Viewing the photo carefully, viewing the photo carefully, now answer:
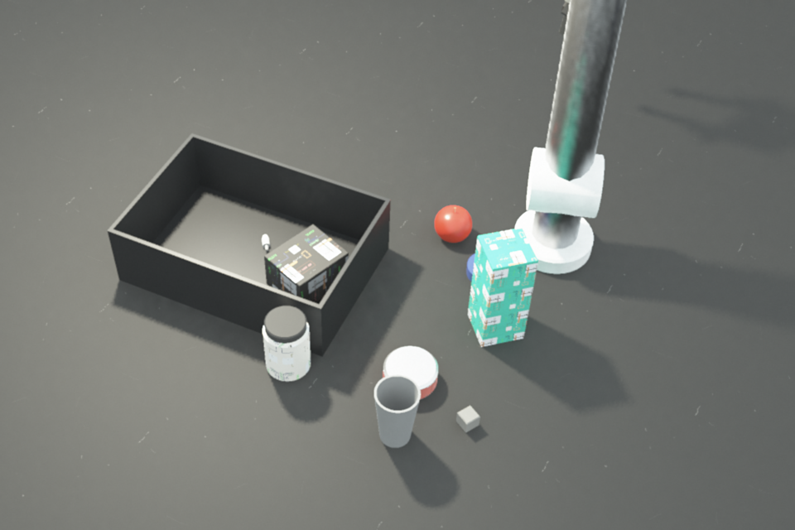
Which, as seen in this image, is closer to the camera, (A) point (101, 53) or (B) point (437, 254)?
(B) point (437, 254)

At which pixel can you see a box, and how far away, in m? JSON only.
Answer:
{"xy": [305, 264], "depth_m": 1.755}

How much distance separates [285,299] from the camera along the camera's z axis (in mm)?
1656

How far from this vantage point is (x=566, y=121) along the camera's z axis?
65.75 inches

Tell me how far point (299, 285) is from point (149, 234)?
0.31 m

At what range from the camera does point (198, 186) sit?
1.97m

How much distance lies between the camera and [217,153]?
1.89m

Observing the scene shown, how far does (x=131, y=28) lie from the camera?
228.3cm

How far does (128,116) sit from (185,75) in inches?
6.27

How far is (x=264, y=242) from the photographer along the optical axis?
6.119 ft

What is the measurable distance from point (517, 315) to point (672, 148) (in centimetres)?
59.0

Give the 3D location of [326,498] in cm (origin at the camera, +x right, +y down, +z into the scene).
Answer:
(-10.2, 33.6, 155.4)

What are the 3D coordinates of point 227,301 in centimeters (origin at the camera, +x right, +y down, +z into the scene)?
(-27.1, 5.7, 172.5)

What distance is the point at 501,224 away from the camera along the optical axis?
193.4 cm

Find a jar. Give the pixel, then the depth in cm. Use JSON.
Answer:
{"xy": [286, 343], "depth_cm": 161.6}

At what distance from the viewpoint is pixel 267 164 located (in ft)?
6.08

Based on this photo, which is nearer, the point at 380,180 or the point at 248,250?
the point at 248,250

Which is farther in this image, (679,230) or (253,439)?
(679,230)

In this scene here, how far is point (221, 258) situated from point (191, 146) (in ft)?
0.69
